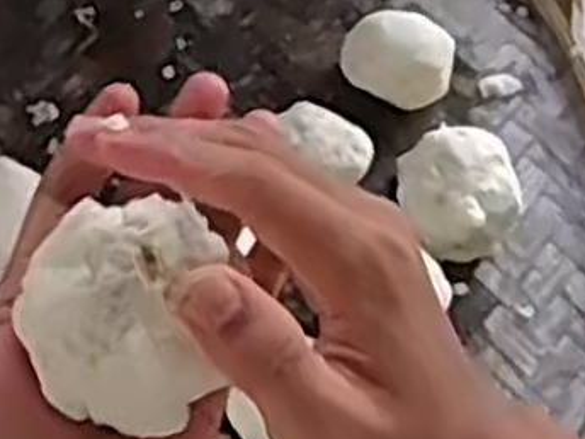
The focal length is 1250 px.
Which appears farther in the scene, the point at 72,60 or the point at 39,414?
the point at 72,60

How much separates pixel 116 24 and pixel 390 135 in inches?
8.61

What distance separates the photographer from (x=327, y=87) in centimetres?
89.9

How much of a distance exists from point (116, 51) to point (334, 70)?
16.1 cm

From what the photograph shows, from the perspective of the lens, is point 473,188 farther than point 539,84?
No

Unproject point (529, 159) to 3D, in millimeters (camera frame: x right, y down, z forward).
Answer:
(172, -44, 914)

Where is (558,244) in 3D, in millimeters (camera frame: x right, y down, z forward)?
(188, 17, 890)

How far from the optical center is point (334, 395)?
337mm

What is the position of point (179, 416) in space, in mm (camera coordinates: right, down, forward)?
(-35, 60, 384)

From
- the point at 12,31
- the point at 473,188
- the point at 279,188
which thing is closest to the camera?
the point at 279,188

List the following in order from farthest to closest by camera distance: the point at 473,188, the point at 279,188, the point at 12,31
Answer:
the point at 12,31 → the point at 473,188 → the point at 279,188

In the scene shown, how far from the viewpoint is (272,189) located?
1.146 feet

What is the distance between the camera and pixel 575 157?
3.018ft

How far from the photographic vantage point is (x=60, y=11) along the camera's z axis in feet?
3.060

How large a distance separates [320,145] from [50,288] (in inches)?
18.85

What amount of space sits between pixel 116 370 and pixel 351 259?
0.076 meters

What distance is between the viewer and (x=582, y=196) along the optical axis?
908 millimetres

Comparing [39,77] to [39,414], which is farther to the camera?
[39,77]

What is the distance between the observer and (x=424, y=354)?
1.174ft

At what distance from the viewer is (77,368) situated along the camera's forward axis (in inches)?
14.42

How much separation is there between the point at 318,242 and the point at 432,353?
47 millimetres

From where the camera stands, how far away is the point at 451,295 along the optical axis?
836 mm

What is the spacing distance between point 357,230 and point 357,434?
5.7 cm
